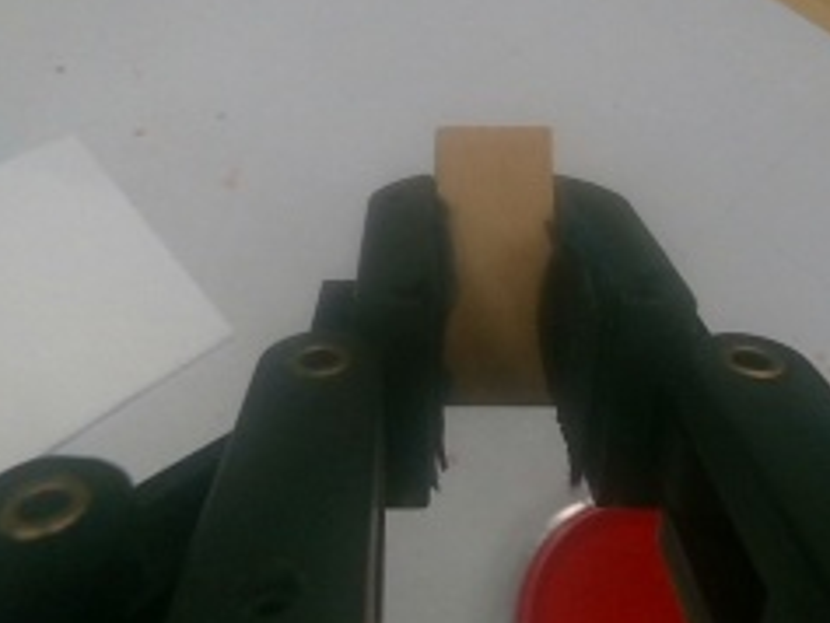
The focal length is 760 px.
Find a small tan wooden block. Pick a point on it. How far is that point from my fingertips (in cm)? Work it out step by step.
Where the fingertips would meet: pixel (489, 264), depth ~ 11.2 cm
Small tan wooden block: pixel (495, 260), depth ~ 9.8 cm
Ahead = object depth - fingertip depth = 9.8 - 11.2 = -1.4 cm
Right of the fingertips ~ 0.0 cm
Down from the fingertips ~ -0.1 cm
Straight-line distance = sqrt(ahead**2 + right**2 + down**2) = sqrt((-1.4)**2 + 0.0**2 + (-0.1)**2) = 1.4 cm
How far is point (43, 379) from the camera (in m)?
0.232
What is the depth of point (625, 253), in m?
0.086
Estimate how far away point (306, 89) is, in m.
0.321
